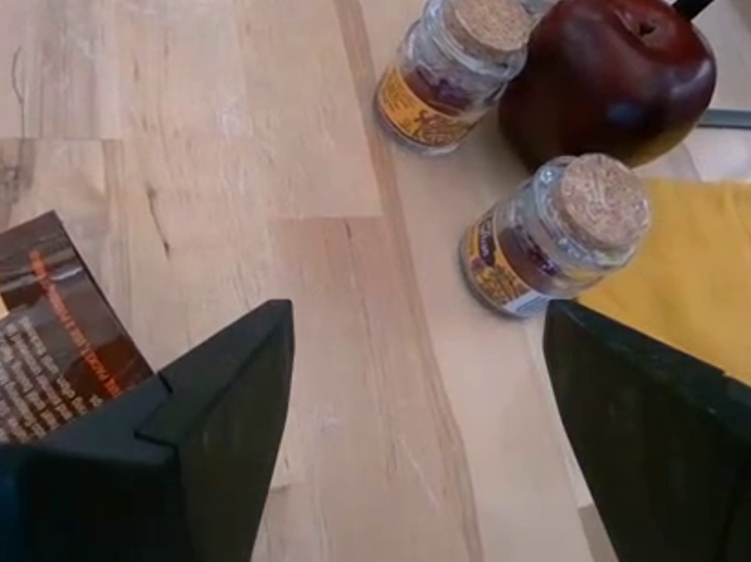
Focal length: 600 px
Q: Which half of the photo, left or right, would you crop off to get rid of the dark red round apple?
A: right
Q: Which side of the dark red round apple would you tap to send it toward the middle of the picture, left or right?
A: right
